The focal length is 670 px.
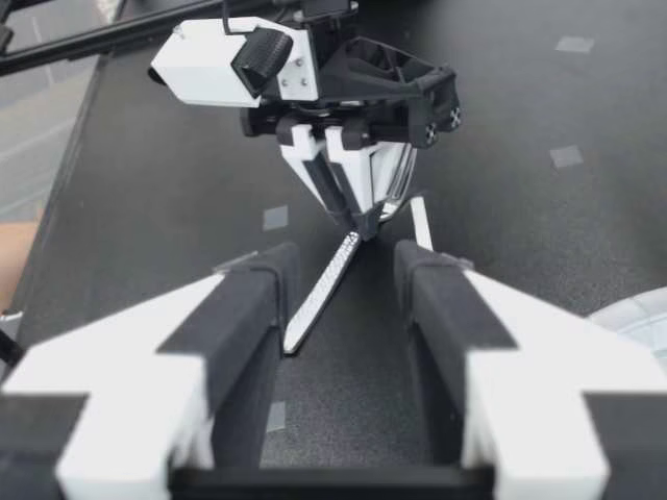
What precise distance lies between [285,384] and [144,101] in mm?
402

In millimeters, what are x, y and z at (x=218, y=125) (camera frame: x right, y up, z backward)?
(-104, 125, -617)

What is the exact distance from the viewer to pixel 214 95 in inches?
12.44

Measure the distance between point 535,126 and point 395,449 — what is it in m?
0.28

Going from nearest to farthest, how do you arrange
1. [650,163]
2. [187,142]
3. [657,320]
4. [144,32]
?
1. [657,320]
2. [650,163]
3. [187,142]
4. [144,32]

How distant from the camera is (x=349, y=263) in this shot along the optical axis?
18.06 inches

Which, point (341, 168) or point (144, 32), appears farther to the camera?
point (144, 32)

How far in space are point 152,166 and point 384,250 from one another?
0.26m

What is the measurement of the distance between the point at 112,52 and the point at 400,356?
0.57 meters

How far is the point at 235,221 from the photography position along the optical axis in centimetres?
51.9

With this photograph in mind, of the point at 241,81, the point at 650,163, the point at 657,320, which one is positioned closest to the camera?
the point at 241,81

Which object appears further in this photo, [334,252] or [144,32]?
[144,32]

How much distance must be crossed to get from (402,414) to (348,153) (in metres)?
0.15

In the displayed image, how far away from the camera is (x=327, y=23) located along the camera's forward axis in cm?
32.3

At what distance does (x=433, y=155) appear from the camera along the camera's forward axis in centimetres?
51.1

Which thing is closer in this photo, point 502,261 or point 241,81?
point 241,81

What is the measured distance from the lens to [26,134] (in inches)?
27.72

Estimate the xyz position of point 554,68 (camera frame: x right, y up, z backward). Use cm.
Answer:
(18.4, 15.7, -54.4)

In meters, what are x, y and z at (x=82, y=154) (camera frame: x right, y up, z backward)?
(-0.240, 0.102, -0.643)

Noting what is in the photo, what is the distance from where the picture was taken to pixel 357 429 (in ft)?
1.22

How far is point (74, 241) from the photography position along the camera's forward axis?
21.83 inches

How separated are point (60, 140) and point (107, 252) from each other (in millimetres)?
209

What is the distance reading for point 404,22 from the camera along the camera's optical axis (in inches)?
25.80
